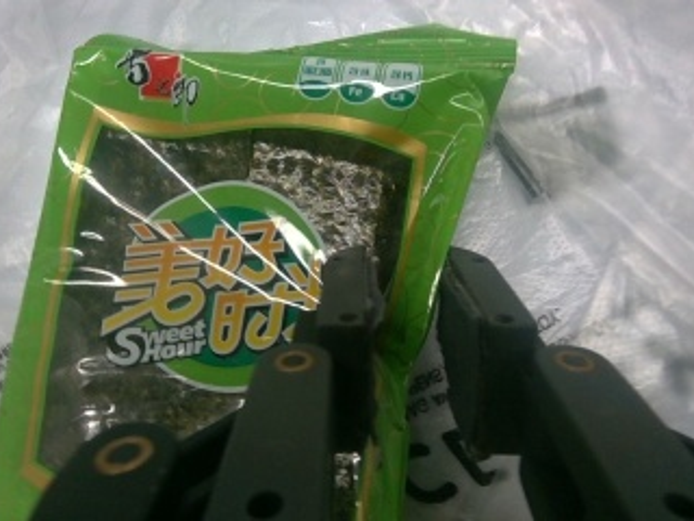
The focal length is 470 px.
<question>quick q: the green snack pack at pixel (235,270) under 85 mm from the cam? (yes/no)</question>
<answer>No.</answer>
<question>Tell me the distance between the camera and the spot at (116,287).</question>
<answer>116 mm.</answer>
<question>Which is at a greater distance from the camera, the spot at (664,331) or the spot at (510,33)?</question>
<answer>The spot at (510,33).</answer>
